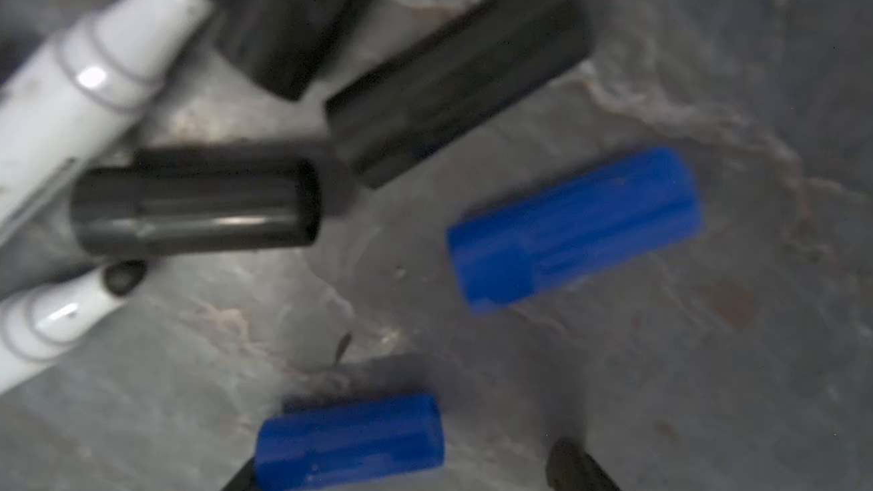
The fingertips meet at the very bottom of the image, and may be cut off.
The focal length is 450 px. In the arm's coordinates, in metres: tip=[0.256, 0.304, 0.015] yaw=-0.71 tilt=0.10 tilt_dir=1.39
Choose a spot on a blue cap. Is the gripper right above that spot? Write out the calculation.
Blue cap: at (623, 211)
Spot straight below the gripper: (414, 464)
Error right in the image ≈ 0.030 m
Error up in the image ≈ 0.060 m
Image right, in the arm's axes = (cos(yaw), sin(yaw)) = (cos(-0.71), sin(-0.71)) = (0.758, -0.652)
Image up, in the arm's axes = (-sin(yaw), cos(yaw)) = (0.652, 0.758)
Move = error right * image right + error up * image up = 0.030 * (0.758, -0.652) + 0.060 * (0.652, 0.758) = (0.062, 0.026) m
New position = tip + move = (0.256, 0.304) + (0.062, 0.026) = (0.318, 0.330) m
Length of the move = sqrt(0.062^2 + 0.026^2) = 0.067 m
Lined up (within 0.02 m)? 0.067 >= 0.02, so no
